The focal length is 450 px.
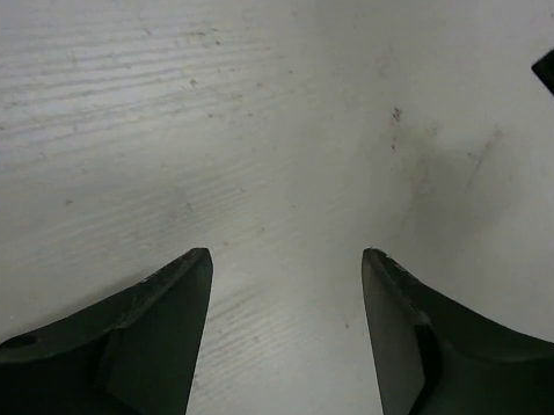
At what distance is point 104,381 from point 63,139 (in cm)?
11.3

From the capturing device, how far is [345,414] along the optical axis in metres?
0.228

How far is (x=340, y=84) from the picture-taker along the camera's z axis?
228 millimetres

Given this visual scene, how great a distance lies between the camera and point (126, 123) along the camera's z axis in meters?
0.173

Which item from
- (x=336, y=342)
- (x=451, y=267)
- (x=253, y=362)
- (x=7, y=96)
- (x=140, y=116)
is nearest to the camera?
(x=7, y=96)

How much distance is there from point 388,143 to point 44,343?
8.11 inches

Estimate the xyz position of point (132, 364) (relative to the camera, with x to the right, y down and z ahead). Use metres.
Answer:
(-0.027, 0.029, 0.085)

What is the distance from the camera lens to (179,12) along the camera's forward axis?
184 mm

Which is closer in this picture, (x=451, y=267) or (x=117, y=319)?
(x=117, y=319)

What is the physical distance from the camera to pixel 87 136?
6.51 inches

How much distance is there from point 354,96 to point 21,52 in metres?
0.148

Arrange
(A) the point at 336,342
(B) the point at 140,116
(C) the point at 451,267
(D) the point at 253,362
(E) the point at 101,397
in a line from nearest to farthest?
(E) the point at 101,397 < (B) the point at 140,116 < (D) the point at 253,362 < (A) the point at 336,342 < (C) the point at 451,267

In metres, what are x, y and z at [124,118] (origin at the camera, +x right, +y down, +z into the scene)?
(-0.057, -0.033, 0.172)

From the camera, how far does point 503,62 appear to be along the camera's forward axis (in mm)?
306

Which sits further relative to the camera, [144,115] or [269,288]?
[269,288]

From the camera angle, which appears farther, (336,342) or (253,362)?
(336,342)

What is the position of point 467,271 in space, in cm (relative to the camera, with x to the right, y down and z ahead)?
(12.2, 4.1, 28.3)

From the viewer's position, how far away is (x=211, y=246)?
7.50 inches

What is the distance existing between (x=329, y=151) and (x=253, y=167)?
0.145 feet

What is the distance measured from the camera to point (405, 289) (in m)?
0.101

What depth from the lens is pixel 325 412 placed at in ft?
0.726

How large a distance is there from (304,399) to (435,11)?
0.233 meters

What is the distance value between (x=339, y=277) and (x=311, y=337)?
3.3 centimetres
